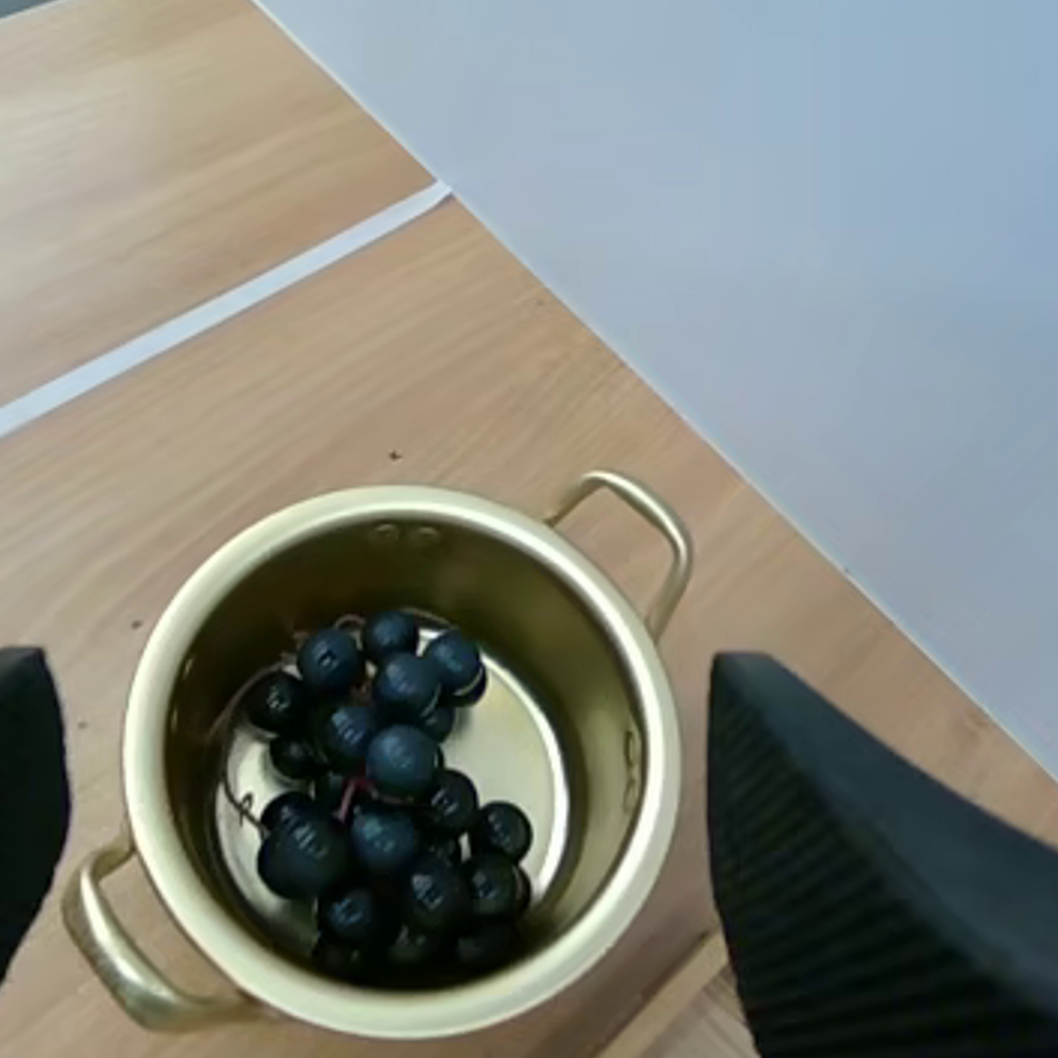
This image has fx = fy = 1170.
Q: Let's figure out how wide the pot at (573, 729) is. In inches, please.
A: roughly 6.4 inches
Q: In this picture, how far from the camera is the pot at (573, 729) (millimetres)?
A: Maybe 404 millimetres.
